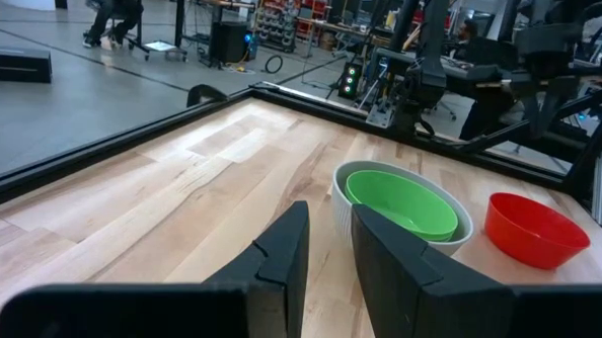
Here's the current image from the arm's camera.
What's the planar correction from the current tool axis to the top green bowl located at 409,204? 0.124 m right, 0.136 m down
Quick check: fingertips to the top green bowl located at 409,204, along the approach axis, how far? 0.268 m
